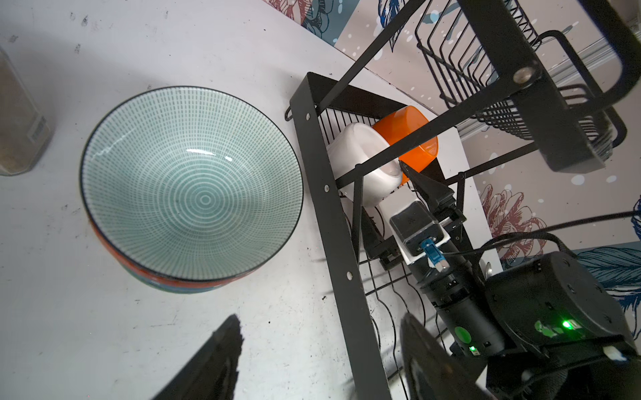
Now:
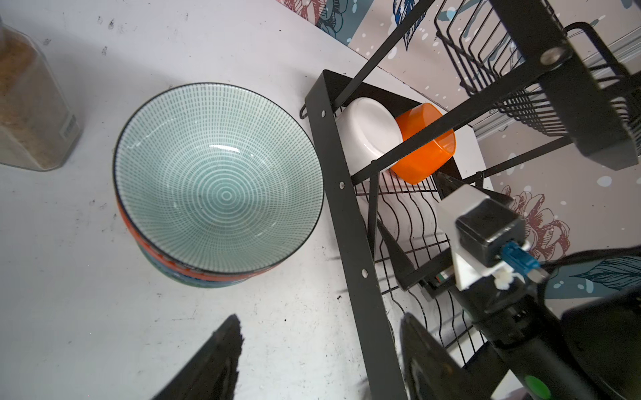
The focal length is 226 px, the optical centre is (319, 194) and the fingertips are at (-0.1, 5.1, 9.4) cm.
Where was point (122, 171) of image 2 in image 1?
[90, 178]
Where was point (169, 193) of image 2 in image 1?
[143, 199]
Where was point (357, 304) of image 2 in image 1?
[342, 305]
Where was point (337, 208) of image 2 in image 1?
[321, 210]
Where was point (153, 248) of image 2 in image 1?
[124, 257]
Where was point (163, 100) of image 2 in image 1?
[135, 104]
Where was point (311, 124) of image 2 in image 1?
[296, 126]
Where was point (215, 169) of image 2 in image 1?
[193, 173]
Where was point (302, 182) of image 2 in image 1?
[282, 186]
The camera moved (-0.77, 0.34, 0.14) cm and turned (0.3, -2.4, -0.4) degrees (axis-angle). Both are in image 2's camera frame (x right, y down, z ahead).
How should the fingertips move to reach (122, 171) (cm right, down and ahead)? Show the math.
Match in image 1: (90, 178)
Lens distortion: small
With the camera's turn undone = (90, 178) rotated by (-0.3, 2.4, 0.4) degrees = (109, 178)
Shift in x = 109 - 122 = -13 px
Pixels from centre = 109 - 319 = -210 px
Depth = (focal length · move right - pixels from centre · move ahead) / shift = (226 · (-0.77) - (-210) · 0.14) / (-13) = (-174.02 - (-29.4)) / (-13) = -144.62 / (-13) = 11.1 cm
Right of the camera = (x - centre x) · depth / focal length = (122 - 319) · 11.1 / 226 = -9.7 cm
Down from the camera = (y - centre y) · depth / focal length = (171 - 194) · 11.1 / 226 = -1.1 cm
From the fingertips = (right, down, depth) - fingertips = (-9.7, -1.1, 11.1) - (-0.1, 5.1, 9.4) = (-9.6, -6.2, 1.7) cm
Between the fingers? no
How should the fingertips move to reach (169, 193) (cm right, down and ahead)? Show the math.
Match in image 1: (143, 199)
Lens distortion: small
With the camera's turn undone = (143, 199) rotated by (-0.3, 2.4, 0.4) degrees = (158, 199)
Shift in x = 158 - 169 = -11 px
Pixels from centre = 158 - 319 = -161 px
Depth = (focal length · move right - pixels from centre · move ahead) / shift = (226 · (-0.77) - (-161) · 0.14) / (-11) = (-174.02 - (-22.54)) / (-11) = -151.48 / (-11) = 13.8 cm
Right of the camera = (x - centre x) · depth / focal length = (169 - 319) · 13.8 / 226 = -9.2 cm
Down from the camera = (y - centre y) · depth / focal length = (193 - 194) · 13.8 / 226 = -0.1 cm
From the fingertips = (right, down, depth) - fingertips = (-9.2, -0.1, 13.8) - (-0.1, 5.1, 9.4) = (-9.1, -5.2, 4.4) cm
Between the fingers? no
